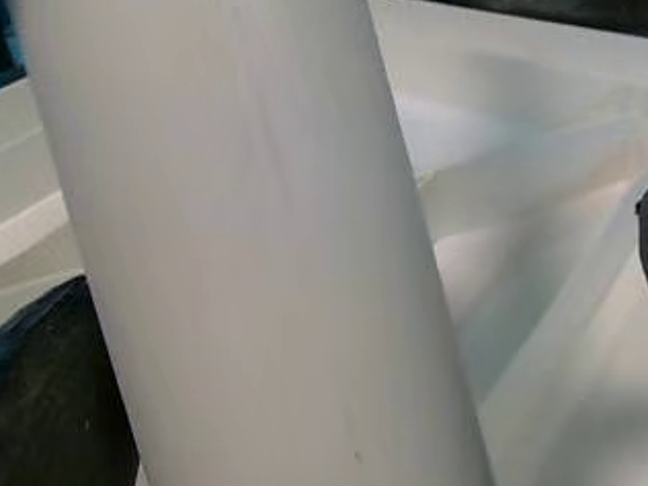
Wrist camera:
### How much is the distance from the leg near [259, 189] to point [456, 376] (centimeters)? A rough figure will do.
approx. 3 cm

### How much is the distance from point [341, 421] to point [251, 85] (centimeters)? A rough figure will do.
approx. 3 cm

### How much is the distance from point [132, 302] to point [78, 189] (centimeters)? A rough figure will do.
approx. 1 cm

### How much is the distance from point [388, 378] to point [74, 17] (centimeters)? A rough figure will do.
approx. 4 cm

